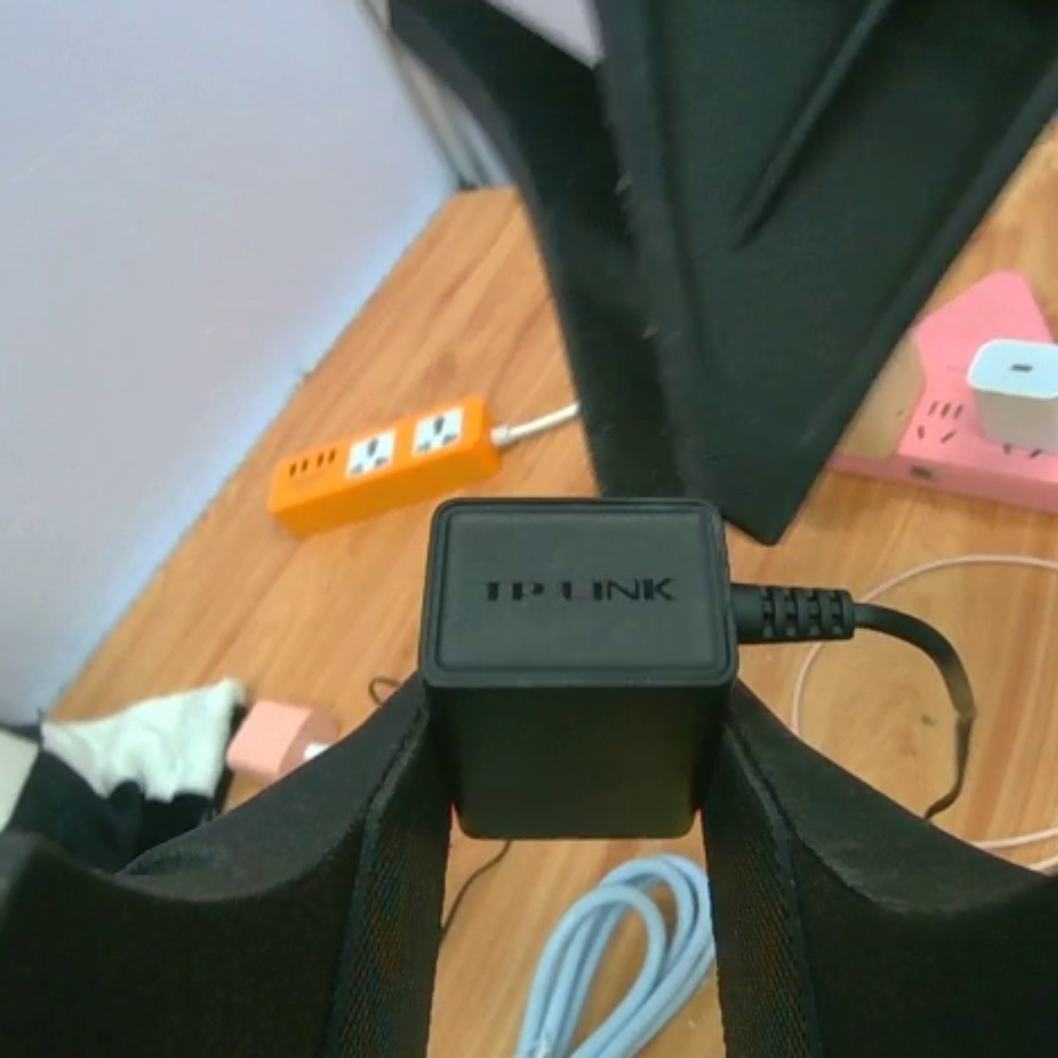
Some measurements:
Input: If a text caption were centered exactly between the pink power strip at (948, 457) and the black adapter at (575, 631), on which side of the caption would the black adapter at (575, 631) be: right or left?
Output: Left
Input: If a depth image from this camera shows near things brighter, would the pink power strip at (948, 457) appear brighter than the black adapter at (575, 631)?
Output: No
Input: To stop the black adapter at (575, 631) from being pushed sideways into the pink power strip at (948, 457), which side of the black adapter at (575, 631) should a stopper go on, left or right, as the camera sees it?
Output: Right
Input: If you spun the picture half a turn, which of the pink power strip at (948, 457) or the black adapter at (575, 631) would sit higher in the frame?
Output: The black adapter
